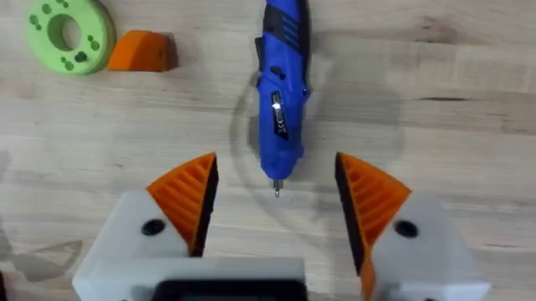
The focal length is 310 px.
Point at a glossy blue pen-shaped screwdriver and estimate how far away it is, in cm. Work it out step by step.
Position in the image: (281, 99)
Edges: (259, 98), (307, 98)
Span in the image = 307 - 259 = 48 px
True span ≈ 5.0 cm
Depth = focal length * true span / span in the image = 310 * 5.0 / 48 = 32.3 cm
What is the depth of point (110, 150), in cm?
37.6
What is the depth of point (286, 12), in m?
0.29
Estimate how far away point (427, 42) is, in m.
0.33
